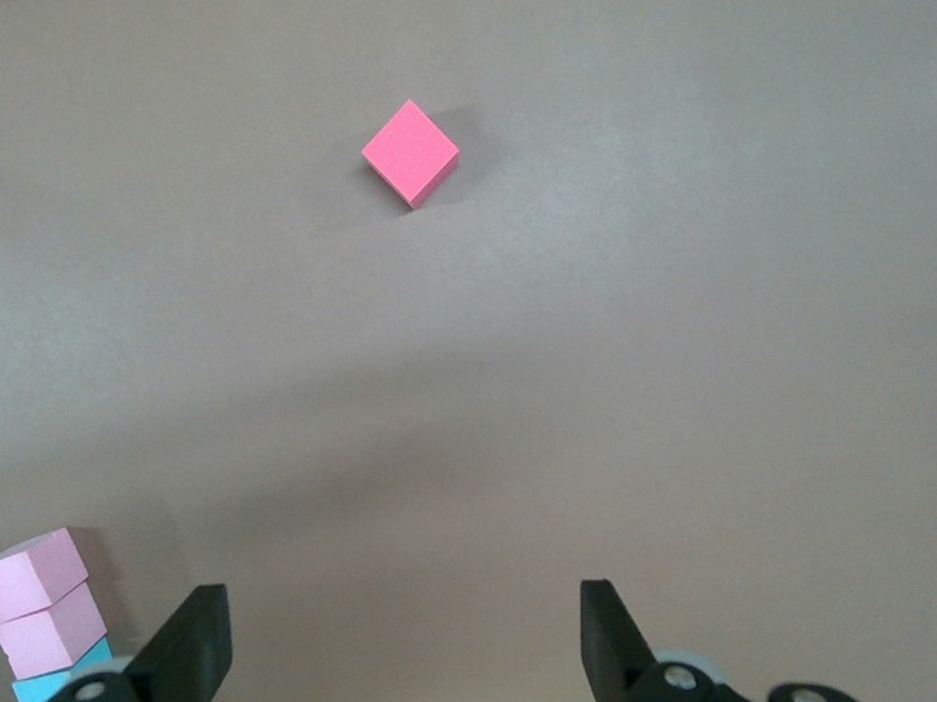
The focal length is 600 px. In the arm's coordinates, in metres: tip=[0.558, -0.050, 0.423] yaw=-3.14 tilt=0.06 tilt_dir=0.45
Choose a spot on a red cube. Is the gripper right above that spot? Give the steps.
Red cube: at (411, 153)
Spot straight below the gripper: (456, 371)
Error right in the picture ≈ -0.035 m
Error up in the picture ≈ 0.192 m
Picture right, in the arm's axes = (cos(yaw), sin(yaw)) = (cos(-3.14), sin(-3.14)) = (-1.000, -0.002)
Picture up, in the arm's axes = (-sin(yaw), cos(yaw)) = (0.002, -1.000)
Move = error right * picture right + error up * picture up = -0.035 * (-1.000, -0.002) + 0.192 * (0.002, -1.000) = (0.035, -0.192) m
Goal = tip + move = (0.558, -0.050) + (0.035, -0.192) = (0.593, -0.242) m
Length of the move = sqrt(0.035^2 + (-0.192)^2) = 0.195 m
Lined up (within 0.02 m)? 0.195 >= 0.02, so no
